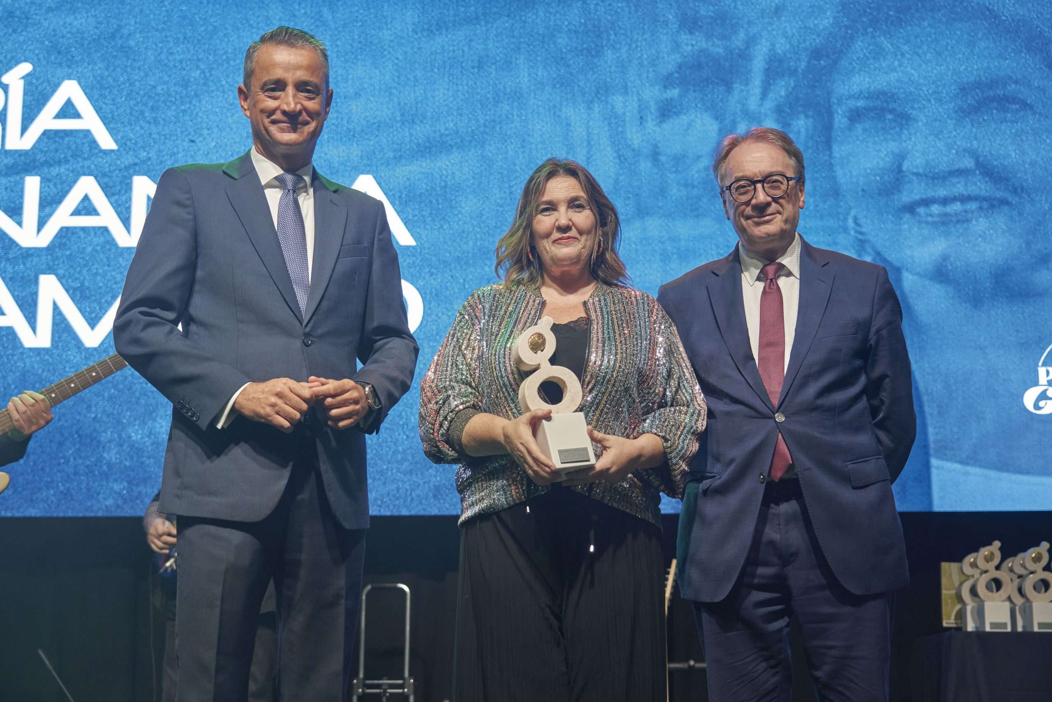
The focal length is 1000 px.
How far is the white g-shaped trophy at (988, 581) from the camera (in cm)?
352.7
